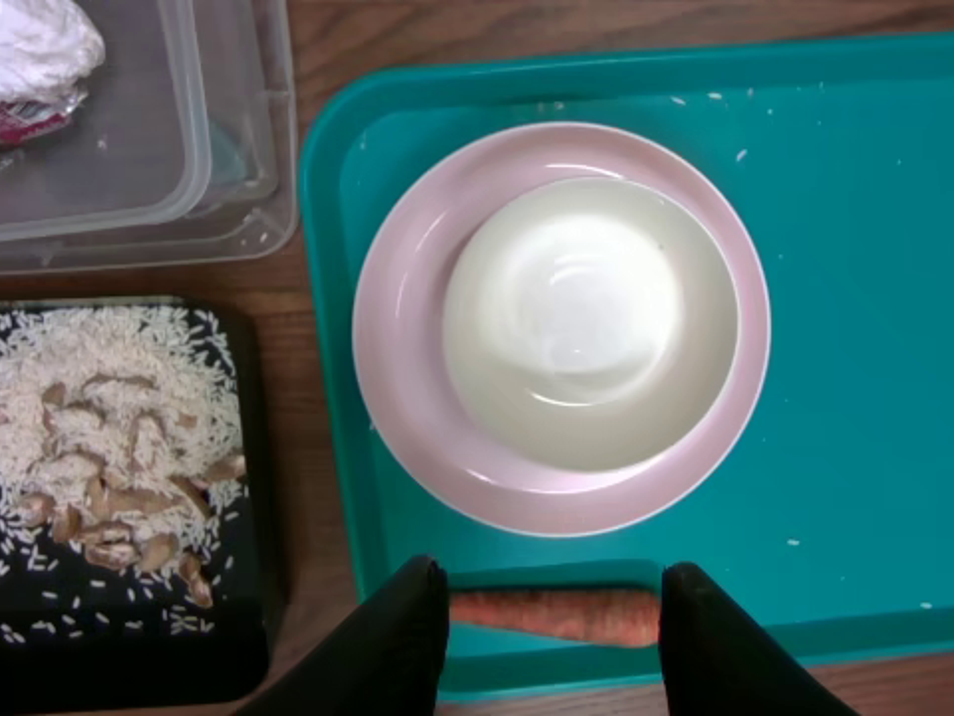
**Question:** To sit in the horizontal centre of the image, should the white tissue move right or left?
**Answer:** right

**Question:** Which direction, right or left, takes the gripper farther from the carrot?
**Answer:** left

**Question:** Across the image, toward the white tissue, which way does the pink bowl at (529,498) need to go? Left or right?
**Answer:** left

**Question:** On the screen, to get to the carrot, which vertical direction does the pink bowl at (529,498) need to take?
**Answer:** down

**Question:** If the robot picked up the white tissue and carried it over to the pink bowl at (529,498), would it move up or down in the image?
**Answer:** down

